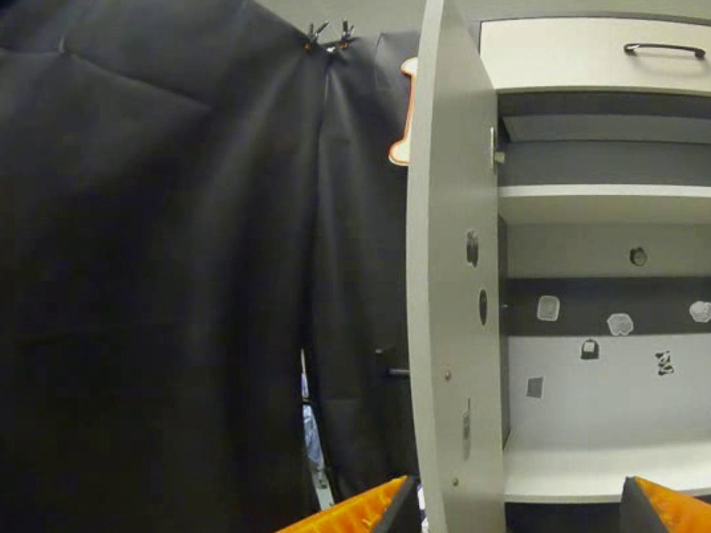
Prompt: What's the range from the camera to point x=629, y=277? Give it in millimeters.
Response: 618 millimeters

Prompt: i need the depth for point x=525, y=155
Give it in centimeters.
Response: 73.0 centimeters

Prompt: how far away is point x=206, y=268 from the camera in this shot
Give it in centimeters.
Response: 68.4 centimeters

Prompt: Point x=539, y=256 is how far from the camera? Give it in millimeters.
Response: 702 millimeters

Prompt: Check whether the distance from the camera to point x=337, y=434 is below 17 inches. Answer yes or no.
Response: no

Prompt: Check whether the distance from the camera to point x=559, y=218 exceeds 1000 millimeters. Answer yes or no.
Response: no

